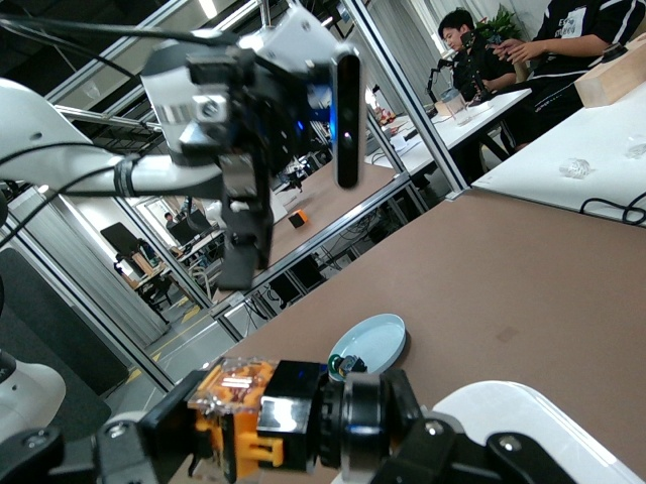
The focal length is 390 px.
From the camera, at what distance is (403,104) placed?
1.14m

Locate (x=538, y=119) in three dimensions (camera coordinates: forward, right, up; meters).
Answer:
(2.037, 1.120, 0.654)

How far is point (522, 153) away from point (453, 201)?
0.836 ft

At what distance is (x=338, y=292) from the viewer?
114.5 cm

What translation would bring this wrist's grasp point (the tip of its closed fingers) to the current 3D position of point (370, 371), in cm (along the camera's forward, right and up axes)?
(56.2, 9.5, -17.9)

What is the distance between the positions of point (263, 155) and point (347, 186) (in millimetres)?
65

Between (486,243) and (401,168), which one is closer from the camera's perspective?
(486,243)

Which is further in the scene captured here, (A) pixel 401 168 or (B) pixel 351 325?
(A) pixel 401 168

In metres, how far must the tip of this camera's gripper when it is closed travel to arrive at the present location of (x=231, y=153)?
0.16

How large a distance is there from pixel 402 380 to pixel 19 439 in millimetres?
116

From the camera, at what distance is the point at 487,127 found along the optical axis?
182.2 cm

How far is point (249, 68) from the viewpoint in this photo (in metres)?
0.25

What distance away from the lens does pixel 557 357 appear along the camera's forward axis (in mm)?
524

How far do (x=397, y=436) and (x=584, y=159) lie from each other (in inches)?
40.82

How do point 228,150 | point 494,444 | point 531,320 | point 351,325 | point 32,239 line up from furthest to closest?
point 32,239, point 351,325, point 531,320, point 228,150, point 494,444

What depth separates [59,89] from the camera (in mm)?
1631

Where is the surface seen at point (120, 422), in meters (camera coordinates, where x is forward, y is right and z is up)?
(0.115, -0.061, -0.053)

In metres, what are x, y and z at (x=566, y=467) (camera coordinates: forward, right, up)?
(0.261, 0.163, -0.151)

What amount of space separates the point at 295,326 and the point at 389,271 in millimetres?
316

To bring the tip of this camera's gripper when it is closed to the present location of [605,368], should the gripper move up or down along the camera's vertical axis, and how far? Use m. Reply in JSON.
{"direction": "down", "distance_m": 0.093}

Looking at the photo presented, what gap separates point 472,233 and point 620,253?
14.36 inches

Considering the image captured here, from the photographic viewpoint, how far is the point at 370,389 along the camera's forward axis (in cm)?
12.7

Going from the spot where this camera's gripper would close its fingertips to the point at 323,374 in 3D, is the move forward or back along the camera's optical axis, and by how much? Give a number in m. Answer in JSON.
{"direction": "back", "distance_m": 0.028}

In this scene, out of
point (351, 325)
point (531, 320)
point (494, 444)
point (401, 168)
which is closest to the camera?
point (494, 444)

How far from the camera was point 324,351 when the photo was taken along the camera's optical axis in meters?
0.91

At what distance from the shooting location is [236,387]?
13.0cm

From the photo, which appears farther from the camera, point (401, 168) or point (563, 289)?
point (401, 168)
